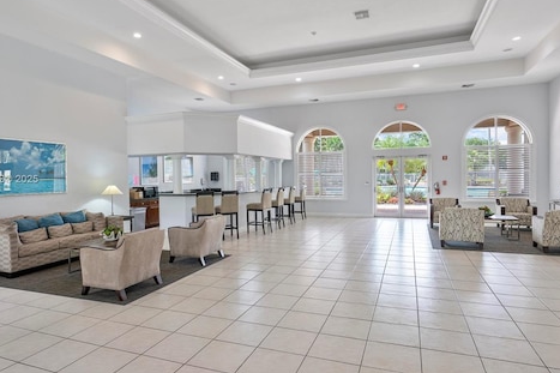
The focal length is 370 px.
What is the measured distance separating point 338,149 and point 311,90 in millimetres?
2340

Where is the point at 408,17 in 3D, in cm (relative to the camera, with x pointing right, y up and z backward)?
(241, 320, -697)

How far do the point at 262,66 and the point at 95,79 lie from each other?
419 cm

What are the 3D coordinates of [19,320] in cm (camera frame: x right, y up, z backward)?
(-263, -136, -366)

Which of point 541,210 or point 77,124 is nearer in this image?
point 77,124

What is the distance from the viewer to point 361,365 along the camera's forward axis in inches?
109

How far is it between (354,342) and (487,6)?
6.01 m

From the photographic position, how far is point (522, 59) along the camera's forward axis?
9085 millimetres

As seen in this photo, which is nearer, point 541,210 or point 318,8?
point 318,8

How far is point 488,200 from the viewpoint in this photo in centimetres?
1088

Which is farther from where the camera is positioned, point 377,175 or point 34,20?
point 377,175

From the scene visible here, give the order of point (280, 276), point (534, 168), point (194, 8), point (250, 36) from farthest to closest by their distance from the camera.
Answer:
point (534, 168)
point (250, 36)
point (194, 8)
point (280, 276)

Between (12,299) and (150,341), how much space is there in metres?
2.38

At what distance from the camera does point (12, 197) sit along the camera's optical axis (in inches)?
240

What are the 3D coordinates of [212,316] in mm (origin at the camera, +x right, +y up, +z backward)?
(-683, -1306, -3719)

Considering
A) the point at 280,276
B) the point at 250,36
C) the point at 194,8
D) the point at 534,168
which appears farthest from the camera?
the point at 534,168

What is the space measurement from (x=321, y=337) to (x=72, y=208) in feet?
19.8

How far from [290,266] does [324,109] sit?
25.2ft

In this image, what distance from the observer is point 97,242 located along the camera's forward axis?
5.05 meters

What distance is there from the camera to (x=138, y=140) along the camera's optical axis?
30.7ft

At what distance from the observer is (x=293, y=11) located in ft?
21.5

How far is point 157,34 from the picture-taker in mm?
6811

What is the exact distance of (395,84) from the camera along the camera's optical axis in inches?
398
